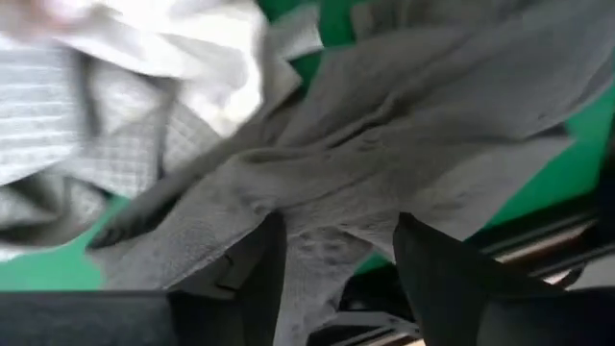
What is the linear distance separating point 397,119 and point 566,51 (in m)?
0.098

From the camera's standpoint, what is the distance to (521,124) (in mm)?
171

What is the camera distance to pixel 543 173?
0.248m

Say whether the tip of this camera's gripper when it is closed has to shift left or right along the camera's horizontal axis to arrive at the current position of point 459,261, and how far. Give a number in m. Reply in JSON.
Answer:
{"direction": "right", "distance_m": 0.023}

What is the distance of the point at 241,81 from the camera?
0.443 feet

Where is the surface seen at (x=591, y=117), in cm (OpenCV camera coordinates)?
(21.2, -4.4, 23.2)

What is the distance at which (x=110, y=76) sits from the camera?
0.416 ft

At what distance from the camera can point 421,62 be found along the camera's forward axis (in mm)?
145

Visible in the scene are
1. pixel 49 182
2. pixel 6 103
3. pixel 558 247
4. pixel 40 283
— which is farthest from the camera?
pixel 558 247

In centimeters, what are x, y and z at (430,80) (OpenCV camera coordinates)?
(5.8, -4.6, 14.9)

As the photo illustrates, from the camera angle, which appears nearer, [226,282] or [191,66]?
[226,282]

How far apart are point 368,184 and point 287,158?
0.043m

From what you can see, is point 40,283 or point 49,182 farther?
point 40,283

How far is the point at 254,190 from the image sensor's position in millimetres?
144

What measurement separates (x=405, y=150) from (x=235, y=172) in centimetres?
8.4

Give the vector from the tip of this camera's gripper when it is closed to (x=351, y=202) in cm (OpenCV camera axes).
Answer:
(1.0, -0.6, 4.7)

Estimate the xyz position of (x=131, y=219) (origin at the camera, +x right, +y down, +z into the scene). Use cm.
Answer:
(-8.7, 2.1, 15.0)

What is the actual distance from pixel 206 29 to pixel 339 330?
8.29 inches

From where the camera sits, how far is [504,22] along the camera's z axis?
0.147 metres

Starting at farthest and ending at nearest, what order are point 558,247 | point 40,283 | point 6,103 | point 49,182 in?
point 558,247, point 40,283, point 49,182, point 6,103

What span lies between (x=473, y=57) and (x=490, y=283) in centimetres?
12.6

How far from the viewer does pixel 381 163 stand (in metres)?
0.157

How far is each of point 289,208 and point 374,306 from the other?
117 mm

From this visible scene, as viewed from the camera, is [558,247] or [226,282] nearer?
[226,282]

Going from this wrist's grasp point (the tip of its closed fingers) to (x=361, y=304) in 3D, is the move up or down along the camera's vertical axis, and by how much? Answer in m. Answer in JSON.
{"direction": "down", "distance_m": 0.071}

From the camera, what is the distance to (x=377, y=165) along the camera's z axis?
0.513 ft

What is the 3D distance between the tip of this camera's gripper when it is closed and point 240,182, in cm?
5.5
